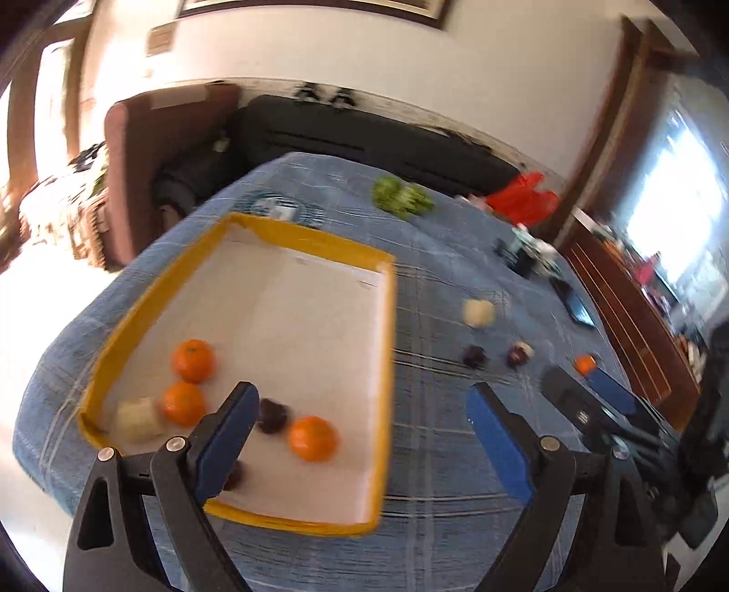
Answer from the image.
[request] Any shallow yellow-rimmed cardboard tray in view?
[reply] yes
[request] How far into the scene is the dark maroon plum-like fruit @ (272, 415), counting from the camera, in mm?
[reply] approx. 187 millimetres
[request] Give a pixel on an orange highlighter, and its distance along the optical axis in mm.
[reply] orange highlighter not visible
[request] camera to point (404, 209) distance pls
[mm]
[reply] approx. 568 millimetres
